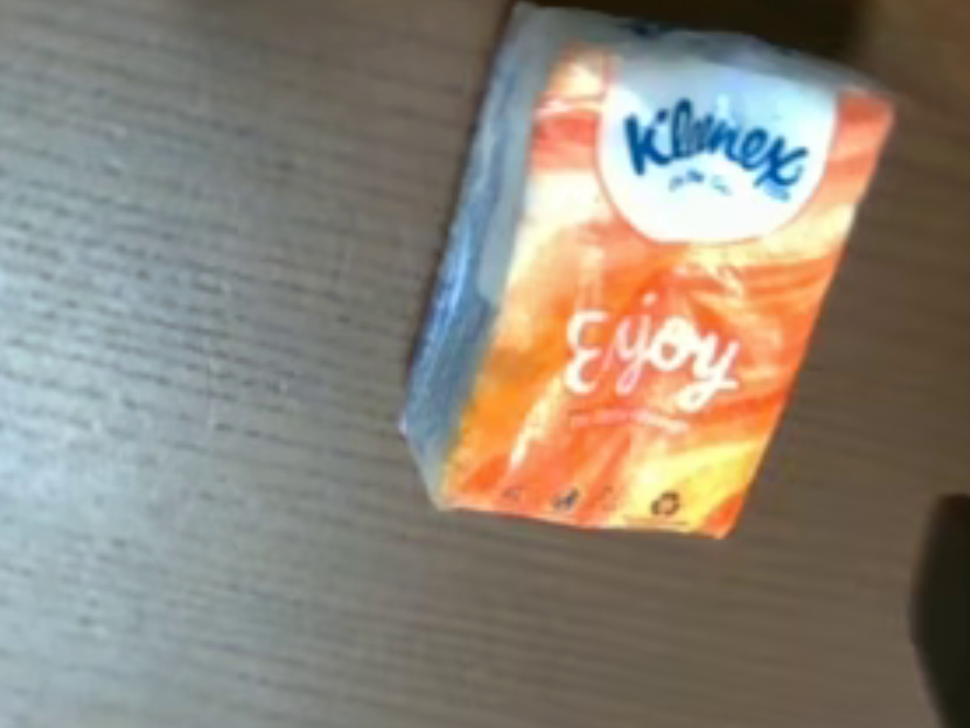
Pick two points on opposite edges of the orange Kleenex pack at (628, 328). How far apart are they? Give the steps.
Real span: about 7.5 cm
Endpoints: (577, 523), (707, 36)
Apparent span = sqrt((707 - 577)^2 + (523 - 36)^2) = 504 px
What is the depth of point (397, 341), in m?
0.190
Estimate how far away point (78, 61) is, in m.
0.170
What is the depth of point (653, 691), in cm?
22.0
